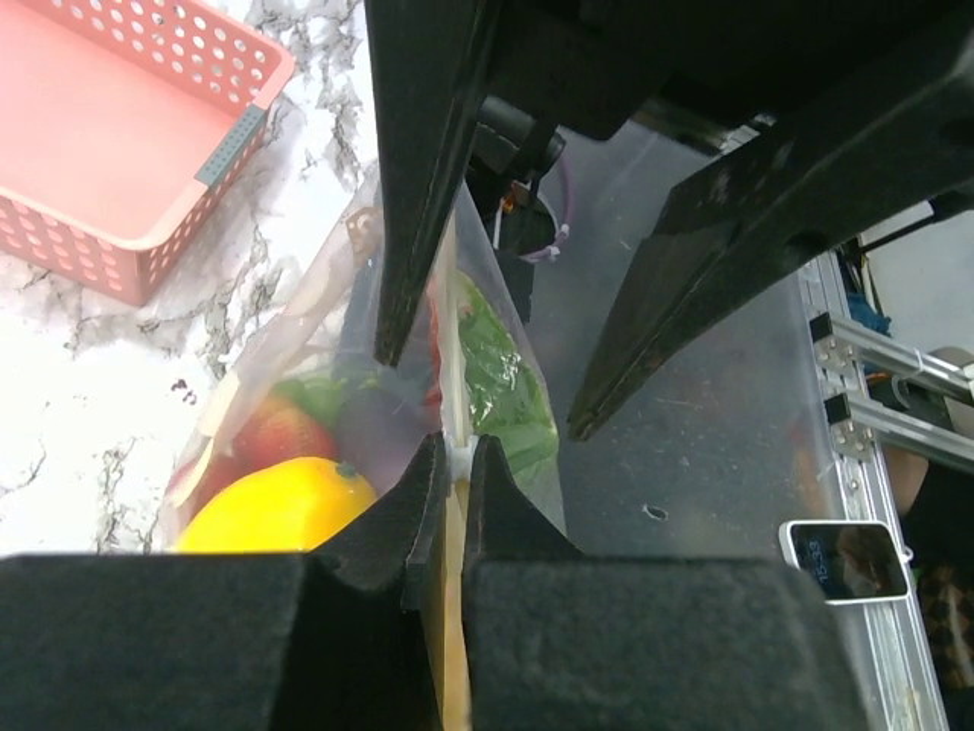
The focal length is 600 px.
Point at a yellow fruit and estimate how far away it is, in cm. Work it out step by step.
Pixel: (289, 506)
Edge pixels: (177, 549), (364, 481)
Span in the image = sqrt((364 - 177)^2 + (549 - 481)^2) = 199 px
Actual span ≈ 5.6 cm
Depth = focal length * actual span / span in the image = 600 * 5.6 / 199 = 16.9 cm
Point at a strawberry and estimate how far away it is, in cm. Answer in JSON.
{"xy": [279, 434], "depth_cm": 19.7}
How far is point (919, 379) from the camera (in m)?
0.761
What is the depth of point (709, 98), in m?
0.140
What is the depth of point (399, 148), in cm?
11.6
